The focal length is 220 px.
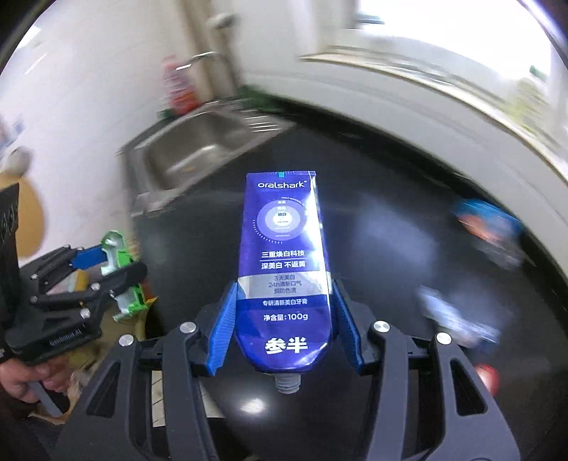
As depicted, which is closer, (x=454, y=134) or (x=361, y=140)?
(x=454, y=134)

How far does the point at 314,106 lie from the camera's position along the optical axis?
485mm

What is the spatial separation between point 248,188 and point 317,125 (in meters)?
0.430

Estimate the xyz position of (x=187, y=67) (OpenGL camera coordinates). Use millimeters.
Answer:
(-389, 662, -620)

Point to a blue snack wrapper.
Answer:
(486, 220)

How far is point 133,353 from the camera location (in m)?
0.055

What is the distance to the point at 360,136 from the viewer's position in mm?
430

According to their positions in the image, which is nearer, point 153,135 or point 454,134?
point 454,134

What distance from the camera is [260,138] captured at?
1.581ft

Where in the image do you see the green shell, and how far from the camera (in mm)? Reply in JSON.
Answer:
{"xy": [137, 299], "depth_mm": 144}

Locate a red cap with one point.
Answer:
[488,378]

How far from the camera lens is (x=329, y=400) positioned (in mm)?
186

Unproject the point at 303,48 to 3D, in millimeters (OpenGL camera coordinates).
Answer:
(44, 438, -380)

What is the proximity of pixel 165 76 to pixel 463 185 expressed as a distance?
1.027m

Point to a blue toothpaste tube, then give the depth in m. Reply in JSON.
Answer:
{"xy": [284, 266], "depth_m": 0.116}

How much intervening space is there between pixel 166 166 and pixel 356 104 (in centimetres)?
71.9

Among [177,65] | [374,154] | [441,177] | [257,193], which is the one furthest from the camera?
[177,65]

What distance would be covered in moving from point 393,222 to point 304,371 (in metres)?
0.278

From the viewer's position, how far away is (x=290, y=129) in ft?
1.636

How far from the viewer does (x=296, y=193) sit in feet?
0.479

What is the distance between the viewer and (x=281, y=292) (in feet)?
0.353
